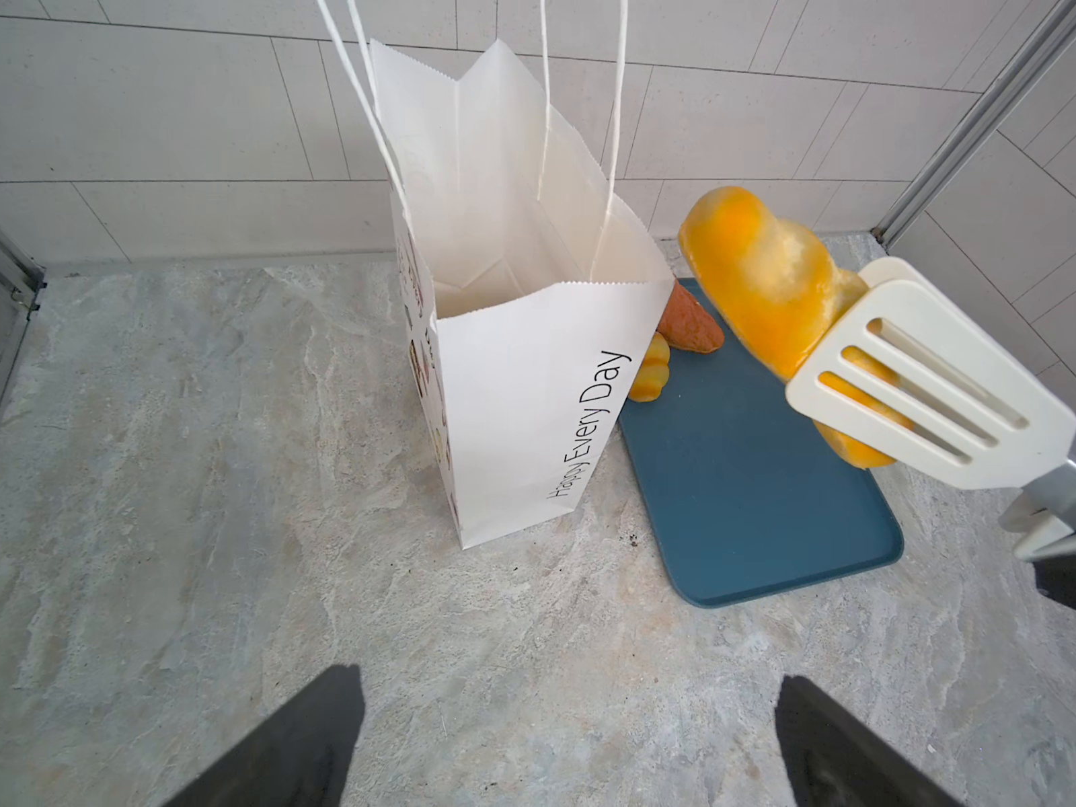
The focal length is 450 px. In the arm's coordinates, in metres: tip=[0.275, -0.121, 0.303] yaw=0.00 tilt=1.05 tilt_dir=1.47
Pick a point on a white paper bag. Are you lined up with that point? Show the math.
White paper bag: pixel (528, 391)
Where the gripper would land if lowered straight down: (498, 730)
Error right in the image ≈ -0.005 m, after correcting for the viewing angle (in raw pixels, the point is right of the landing spot)
Error up in the image ≈ 0.136 m
Image right, in the arm's axes = (cos(yaw), sin(yaw)) = (cos(0.00), sin(0.00)) = (1.000, 0.000)
Image up, in the arm's axes = (-sin(yaw), cos(yaw)) = (0.000, 1.000)
Move = error right × image right + error up × image up = -0.005 × (1.000, 0.000) + 0.136 × (0.000, 1.000) = (-0.005, 0.136) m
Goal = tip + move = (0.275, -0.121) + (-0.005, 0.136) = (0.270, 0.015) m
Length of the move = √((-0.005)² + 0.136²) = 0.136 m
Lined up (within 0.02 m)? 0.136 ≥ 0.02, so no
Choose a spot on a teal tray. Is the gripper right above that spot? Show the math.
Teal tray: pixel (752, 489)
Where the gripper would land if lowered straight down: (498, 730)
Error right in the image ≈ 0.250 m
Error up in the image ≈ 0.199 m
Image right, in the arm's axes = (cos(yaw), sin(yaw)) = (cos(0.00), sin(0.00)) = (1.000, 0.000)
Image up, in the arm's axes = (-sin(yaw), cos(yaw)) = (0.000, 1.000)
Move = error right × image right + error up × image up = 0.250 × (1.000, 0.000) + 0.199 × (0.000, 1.000) = (0.250, 0.199) m
Goal = tip + move = (0.275, -0.121) + (0.250, 0.199) = (0.525, 0.078) m
Length of the move = √(0.250² + 0.199²) = 0.320 m
Lined up (within 0.02 m)? 0.320 ≥ 0.02, so no
